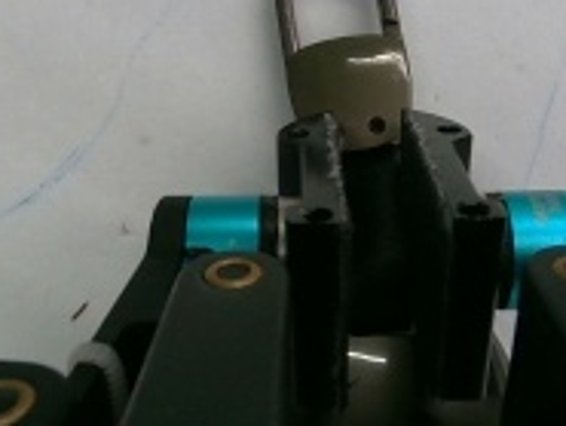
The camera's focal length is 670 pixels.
Of the point at (264, 246) and the point at (169, 191), the one with the larger depth is the point at (169, 191).
The distance between the camera and the point at (175, 188) comes out to 4.4 inches.
The range from the camera to the point at (96, 108) is 4.6 inches.
By my estimate, the point at (307, 96) is 4.0 inches from the camera.
The camera sees the point at (353, 84) at a depth of 4.0 inches.
